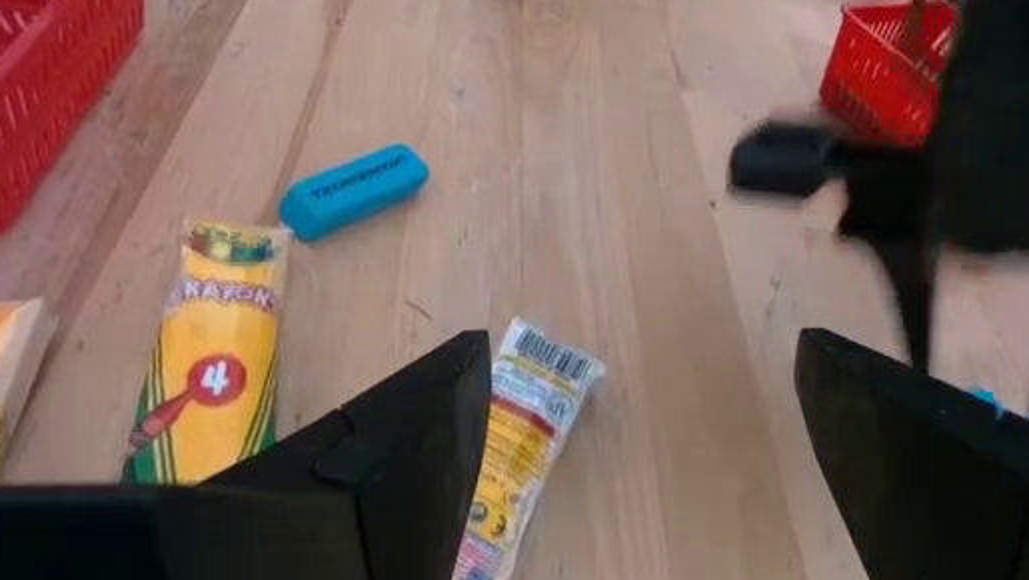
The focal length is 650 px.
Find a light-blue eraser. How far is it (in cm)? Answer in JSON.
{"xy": [358, 189], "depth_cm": 24.9}
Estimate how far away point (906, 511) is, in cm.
7.7
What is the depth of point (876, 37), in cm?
36.6
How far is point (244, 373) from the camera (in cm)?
18.3
